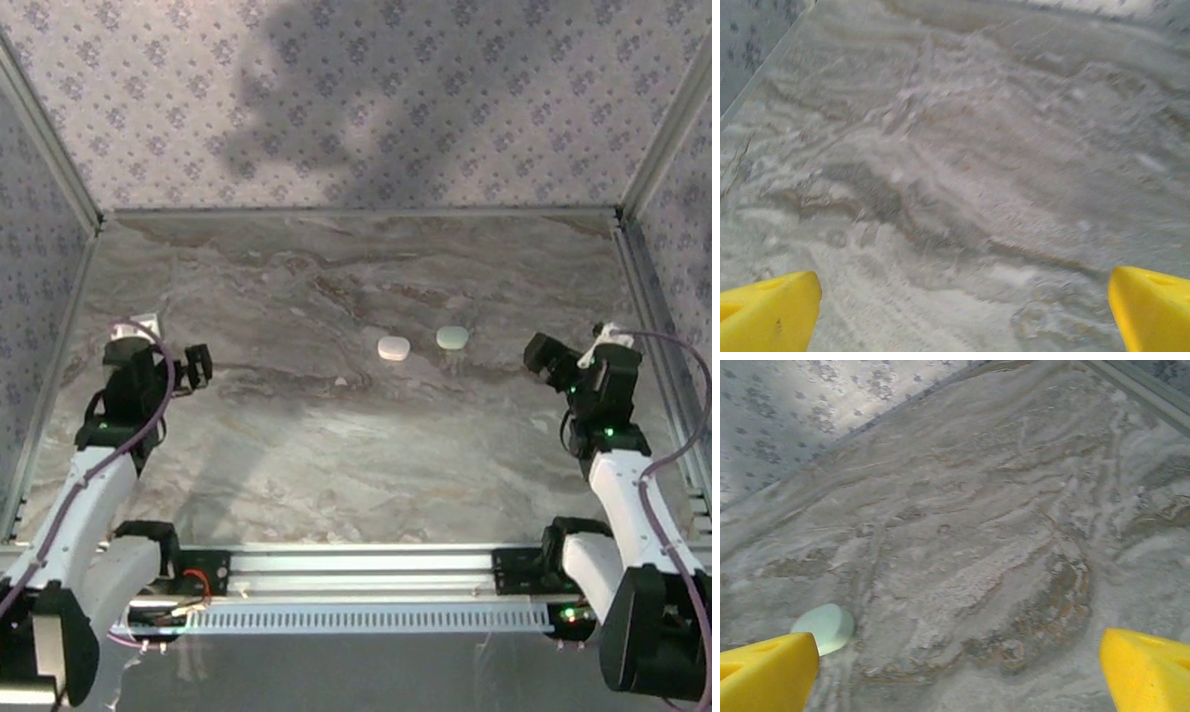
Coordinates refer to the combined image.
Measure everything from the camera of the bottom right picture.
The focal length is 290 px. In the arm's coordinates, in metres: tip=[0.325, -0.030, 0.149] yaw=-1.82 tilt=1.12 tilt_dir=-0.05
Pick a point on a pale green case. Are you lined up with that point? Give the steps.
Pale green case: pixel (824, 628)
Going straight down, the gripper lands at: (1033, 696)
Offset right in the picture: about -0.169 m
Offset up in the picture: about 0.060 m
Picture right, in the arm's axes = (cos(yaw), sin(yaw)) = (cos(-1.82), sin(-1.82)) = (-0.247, -0.969)
Picture up, in the arm's axes = (-sin(yaw), cos(yaw)) = (0.969, -0.247)
Move = offset right * picture right + offset up * picture up = -0.169 * (-0.247, -0.969) + 0.060 * (0.969, -0.247) = (0.100, 0.149) m
Goal = tip + move = (0.325, -0.030) + (0.100, 0.149) = (0.425, 0.119) m
Length of the move = sqrt(0.100^2 + 0.149^2) = 0.179 m
Lined up (within 0.02 m)? 0.179 >= 0.02, so no
